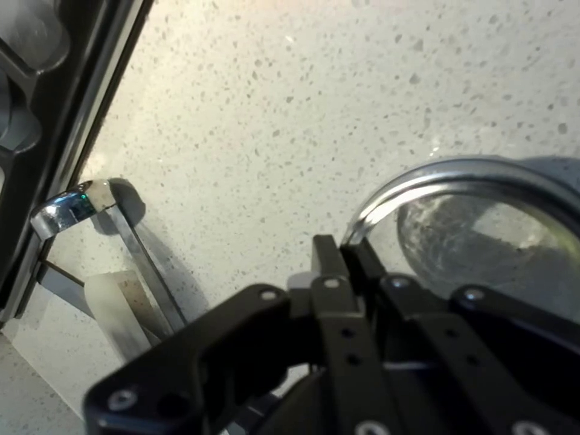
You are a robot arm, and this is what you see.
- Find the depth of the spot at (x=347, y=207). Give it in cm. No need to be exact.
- Looks like 24 centimeters.
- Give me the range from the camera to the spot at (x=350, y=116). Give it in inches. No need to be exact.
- Maybe 9 inches.
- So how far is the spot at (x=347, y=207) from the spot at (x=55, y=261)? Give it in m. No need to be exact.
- Looks like 0.27 meters.
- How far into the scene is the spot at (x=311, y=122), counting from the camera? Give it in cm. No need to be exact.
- Around 23 centimeters.
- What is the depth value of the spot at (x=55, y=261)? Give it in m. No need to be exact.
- Close to 0.37 meters.
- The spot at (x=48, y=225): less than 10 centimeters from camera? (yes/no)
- No
